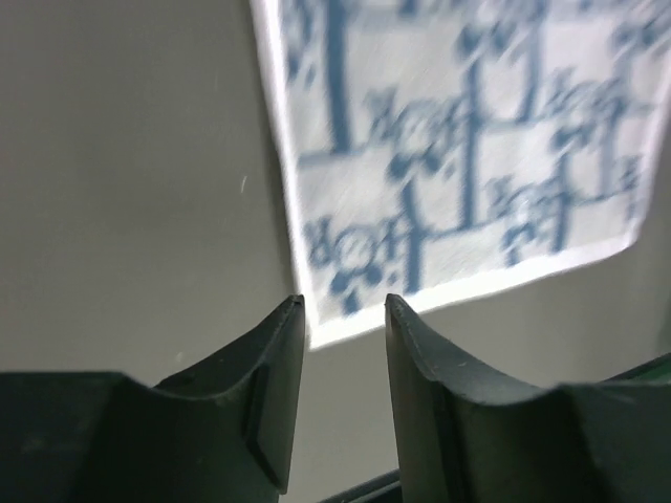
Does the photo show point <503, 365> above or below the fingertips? below
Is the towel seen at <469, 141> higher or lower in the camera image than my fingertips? higher
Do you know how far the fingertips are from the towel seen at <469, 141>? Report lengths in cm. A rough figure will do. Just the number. 13
